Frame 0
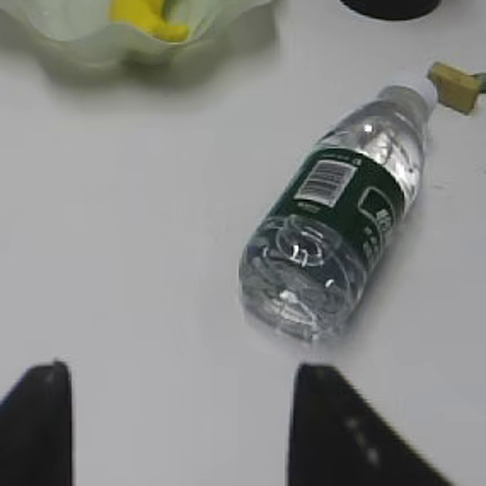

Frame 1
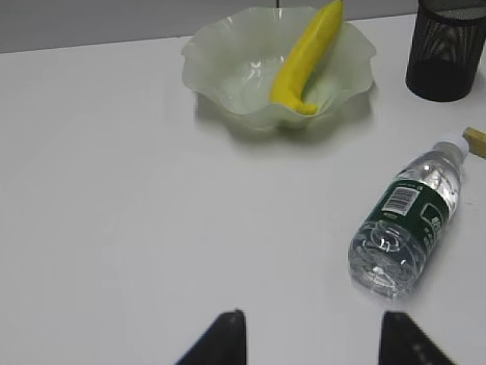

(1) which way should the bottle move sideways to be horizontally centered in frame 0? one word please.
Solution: left
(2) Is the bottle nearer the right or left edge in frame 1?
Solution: right
